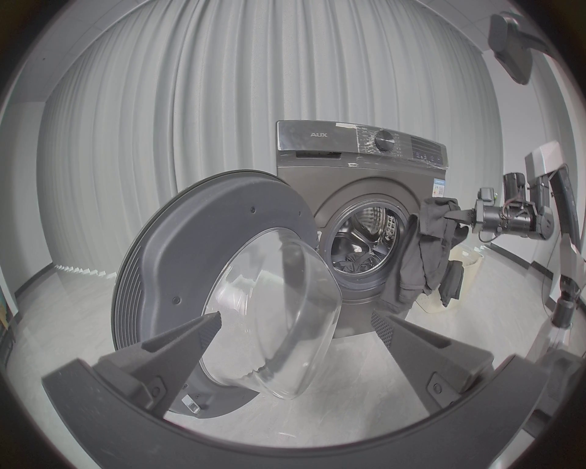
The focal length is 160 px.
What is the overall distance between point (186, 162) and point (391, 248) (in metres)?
1.17

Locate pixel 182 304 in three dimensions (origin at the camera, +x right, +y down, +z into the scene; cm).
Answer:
(-10.3, 6.6, 12.2)

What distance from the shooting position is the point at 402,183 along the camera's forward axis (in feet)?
1.37

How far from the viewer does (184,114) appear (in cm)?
68.6

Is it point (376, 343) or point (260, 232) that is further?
point (376, 343)

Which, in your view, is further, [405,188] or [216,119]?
[216,119]

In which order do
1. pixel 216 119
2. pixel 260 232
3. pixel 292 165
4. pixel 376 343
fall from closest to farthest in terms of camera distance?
pixel 260 232
pixel 292 165
pixel 376 343
pixel 216 119

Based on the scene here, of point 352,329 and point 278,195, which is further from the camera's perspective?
point 352,329

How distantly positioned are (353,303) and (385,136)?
1.903ft

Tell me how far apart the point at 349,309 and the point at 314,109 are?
105.9 centimetres

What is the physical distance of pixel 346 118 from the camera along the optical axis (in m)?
0.80

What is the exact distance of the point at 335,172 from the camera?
40.2cm

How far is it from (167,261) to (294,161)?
368 mm

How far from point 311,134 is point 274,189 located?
0.818 ft

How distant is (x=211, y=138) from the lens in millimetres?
787

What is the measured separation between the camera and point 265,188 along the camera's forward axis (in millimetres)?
205

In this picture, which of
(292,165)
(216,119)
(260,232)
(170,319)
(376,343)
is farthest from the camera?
(216,119)

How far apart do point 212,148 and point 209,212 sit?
91.7 centimetres

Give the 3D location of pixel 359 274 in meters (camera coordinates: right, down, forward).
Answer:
(0.273, 0.165, 0.609)

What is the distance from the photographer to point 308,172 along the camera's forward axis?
0.40m

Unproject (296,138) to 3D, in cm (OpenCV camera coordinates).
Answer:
(1.1, -24.4, 36.5)

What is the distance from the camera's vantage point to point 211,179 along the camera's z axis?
15.9 centimetres

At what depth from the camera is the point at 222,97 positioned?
69.0 centimetres
